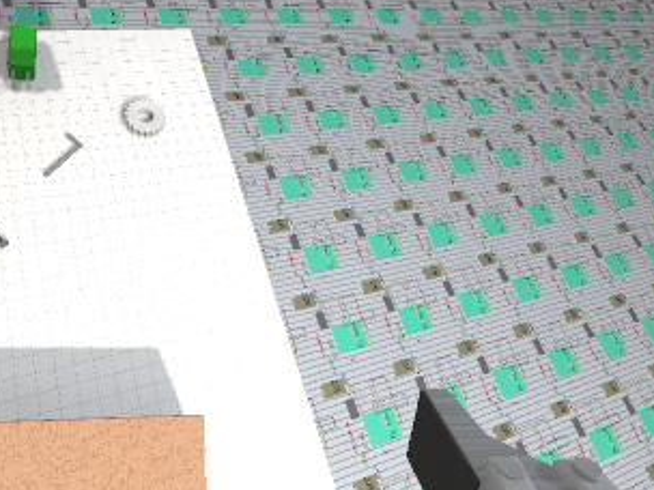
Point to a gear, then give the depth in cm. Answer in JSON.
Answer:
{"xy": [138, 123], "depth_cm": 40.1}

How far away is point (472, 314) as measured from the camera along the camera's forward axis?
1.550 metres

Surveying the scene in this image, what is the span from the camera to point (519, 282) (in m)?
1.688

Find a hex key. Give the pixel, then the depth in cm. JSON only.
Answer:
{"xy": [67, 155], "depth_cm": 36.1}

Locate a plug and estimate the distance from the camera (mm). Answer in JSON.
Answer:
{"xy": [22, 54], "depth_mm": 347}

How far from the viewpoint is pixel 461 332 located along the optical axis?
1508mm

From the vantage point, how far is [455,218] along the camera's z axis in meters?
1.659
